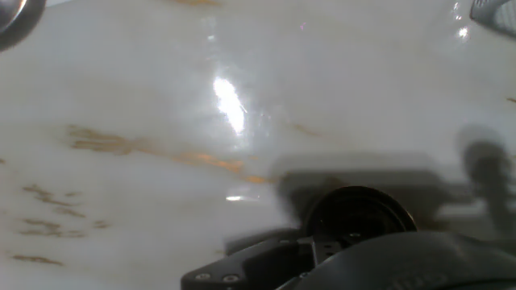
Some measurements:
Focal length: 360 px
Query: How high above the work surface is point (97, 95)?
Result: Approximately 0.0cm.
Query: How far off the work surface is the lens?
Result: Approximately 21.3cm.
